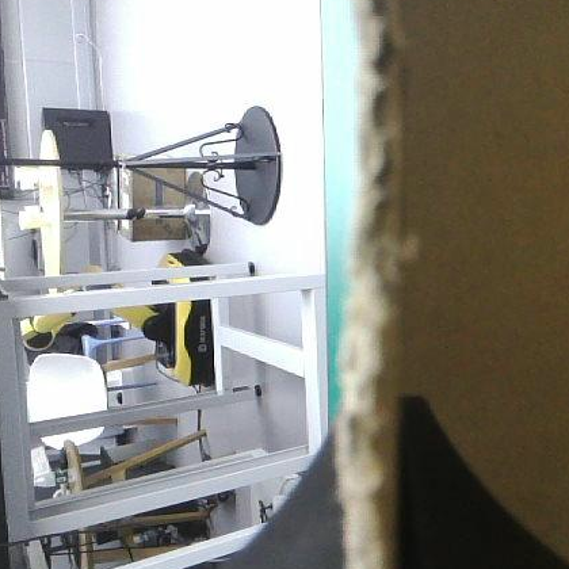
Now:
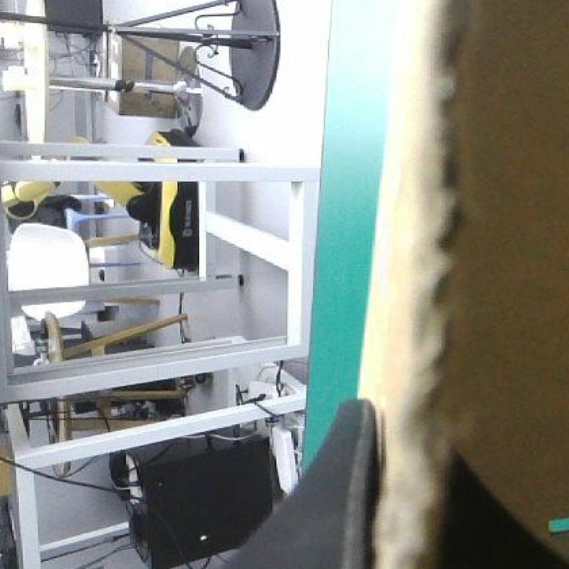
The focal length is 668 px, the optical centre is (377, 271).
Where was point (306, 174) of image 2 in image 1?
[315, 280]
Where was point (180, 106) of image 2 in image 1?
[190, 227]
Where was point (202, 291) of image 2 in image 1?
[220, 406]
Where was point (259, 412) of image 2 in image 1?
hidden
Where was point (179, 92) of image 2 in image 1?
[188, 215]
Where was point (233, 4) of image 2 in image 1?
[235, 131]
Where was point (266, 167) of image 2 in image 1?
[276, 278]
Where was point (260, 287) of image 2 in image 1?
[278, 397]
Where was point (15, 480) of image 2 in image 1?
out of view
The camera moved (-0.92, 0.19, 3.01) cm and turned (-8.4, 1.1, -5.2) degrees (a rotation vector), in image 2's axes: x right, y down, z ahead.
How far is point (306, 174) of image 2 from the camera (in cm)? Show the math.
Same point in image 1: (315, 280)
Lens distortion: small
With the camera's turn undone = (315, 280) rotated by (8.4, -1.1, 5.2) degrees = (305, 175)
Shift in x = 305 - 306 = -1 px, too small to triangulate
Depth by eye: about 216.4 cm
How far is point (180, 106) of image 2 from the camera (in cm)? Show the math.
Same point in image 1: (190, 227)
Lens distortion: small
With the camera's turn undone = (190, 227) rotated by (8.4, -1.1, 5.2) degrees = (181, 109)
Shift in y = 109 - 106 = 3 px, too small to triangulate
Depth by eye: about 370.6 cm
